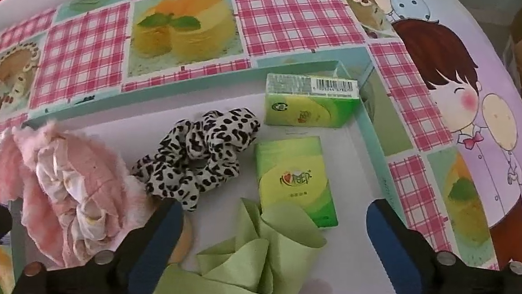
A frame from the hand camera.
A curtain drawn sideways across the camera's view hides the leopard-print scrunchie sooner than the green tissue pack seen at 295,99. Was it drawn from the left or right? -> left
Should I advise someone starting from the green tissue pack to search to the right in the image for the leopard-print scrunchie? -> no
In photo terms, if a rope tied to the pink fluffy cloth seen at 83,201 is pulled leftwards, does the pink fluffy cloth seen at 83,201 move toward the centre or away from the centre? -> away from the centre
